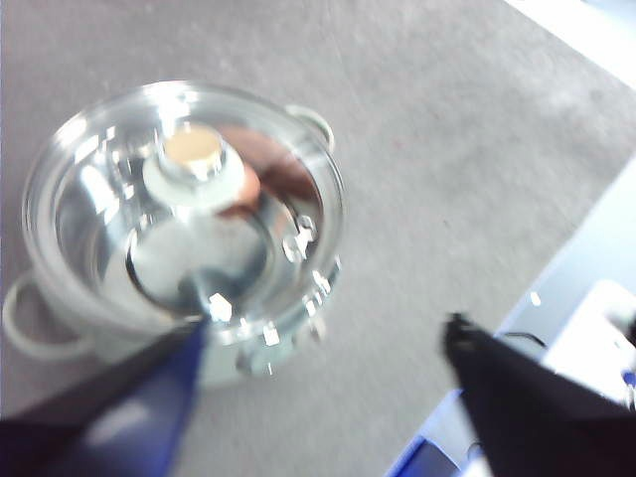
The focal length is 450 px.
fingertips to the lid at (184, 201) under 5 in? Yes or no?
no
